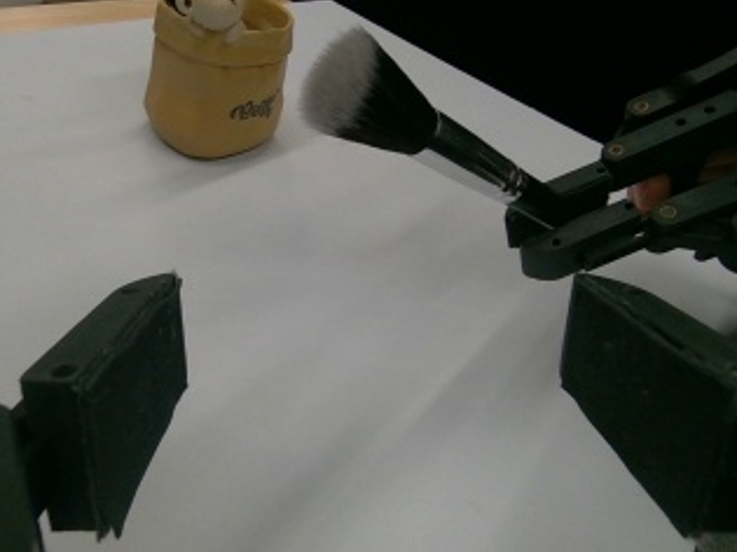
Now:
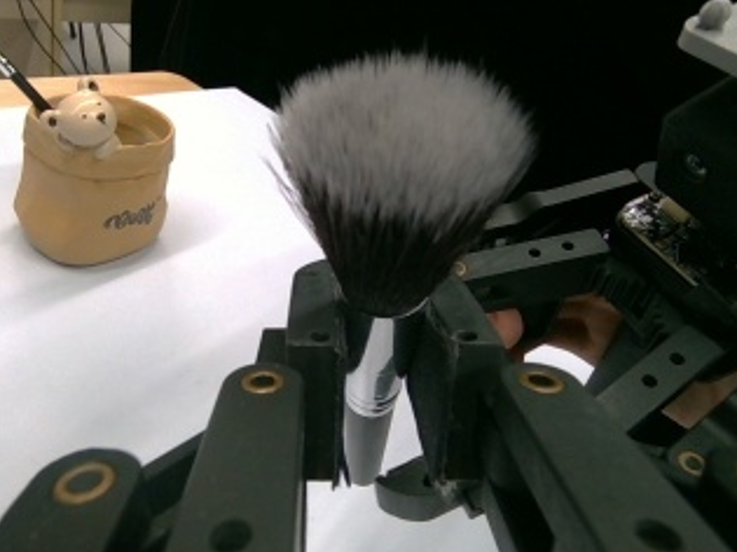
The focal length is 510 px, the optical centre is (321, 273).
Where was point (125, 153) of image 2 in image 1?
[250, 38]
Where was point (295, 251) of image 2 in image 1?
hidden
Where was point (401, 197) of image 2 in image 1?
moved
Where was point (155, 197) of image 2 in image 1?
[275, 90]
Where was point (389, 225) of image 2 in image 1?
moved
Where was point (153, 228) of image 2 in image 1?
[271, 123]
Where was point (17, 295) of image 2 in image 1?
[155, 182]
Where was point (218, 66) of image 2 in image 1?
out of view
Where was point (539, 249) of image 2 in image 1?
moved
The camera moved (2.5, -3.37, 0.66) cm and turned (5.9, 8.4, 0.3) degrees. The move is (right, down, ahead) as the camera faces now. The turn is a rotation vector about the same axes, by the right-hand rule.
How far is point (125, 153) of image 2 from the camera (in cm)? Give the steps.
Match in image 1: (250, 38)
Lens distortion: small
Corrected for the turn = (250, 38) rotated by (-5.9, -8.4, -0.3) degrees = (175, 93)
Parallax in y = 93 - 153 = -60 px
Pixels from centre = 93 - 273 = -180 px
Depth = (focal length * move down - pixels from centre * move ahead) / parallax = (510 * (-3.37) - (-180) * 0.66) / (-60) = (-1718.7 - (-118.8)) / (-60) = -1599.9 / (-60) = 26.7 cm
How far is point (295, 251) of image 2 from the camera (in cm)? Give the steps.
Match in image 1: hidden, so can't triangulate
Depth by eye ~ 37.8 cm
